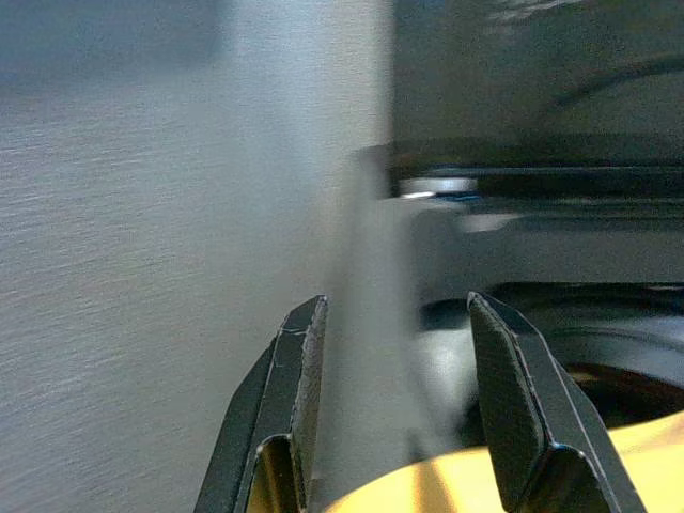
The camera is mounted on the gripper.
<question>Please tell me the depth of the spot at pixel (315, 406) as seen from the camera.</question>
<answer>0.090 meters from the camera.</answer>
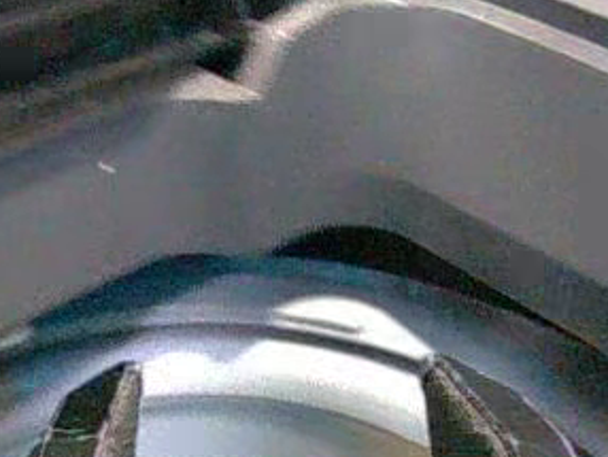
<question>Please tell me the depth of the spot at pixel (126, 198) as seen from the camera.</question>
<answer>0.293 meters from the camera.</answer>
